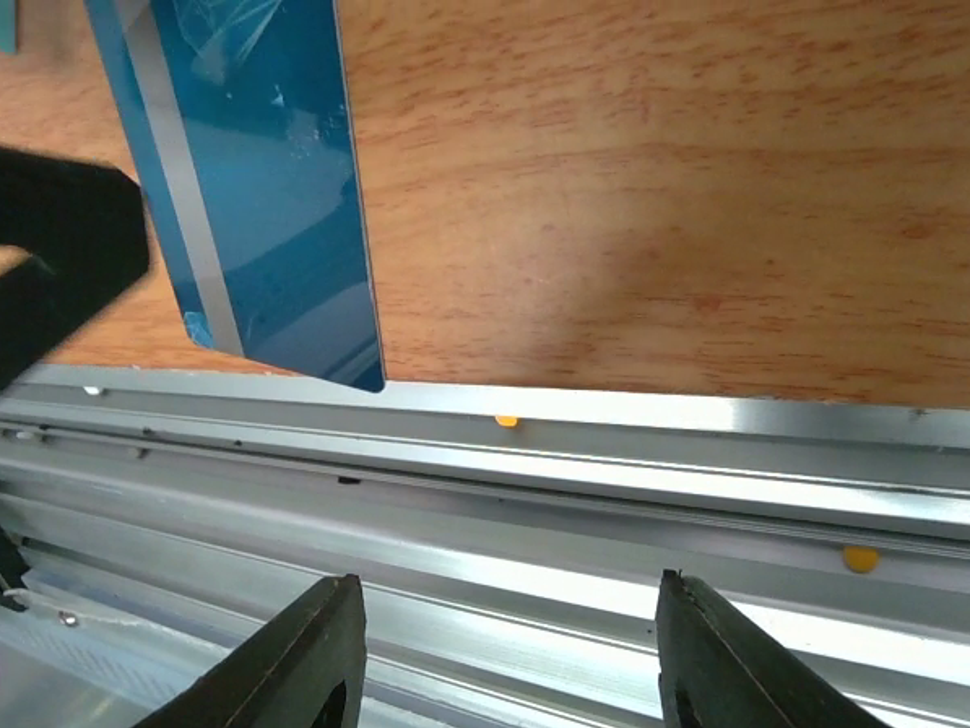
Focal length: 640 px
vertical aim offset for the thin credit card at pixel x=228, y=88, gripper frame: 7.1 centimeters up
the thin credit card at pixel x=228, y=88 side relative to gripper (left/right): left
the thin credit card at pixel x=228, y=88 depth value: 10.6 centimeters
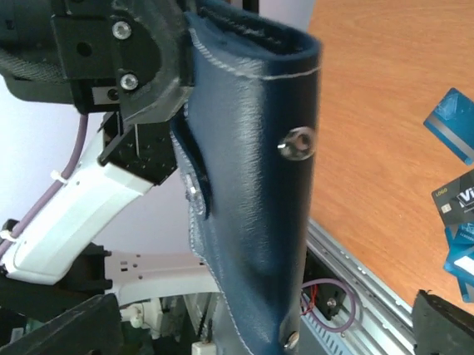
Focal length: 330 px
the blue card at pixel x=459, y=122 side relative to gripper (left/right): right
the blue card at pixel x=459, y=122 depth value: 37.9 centimeters
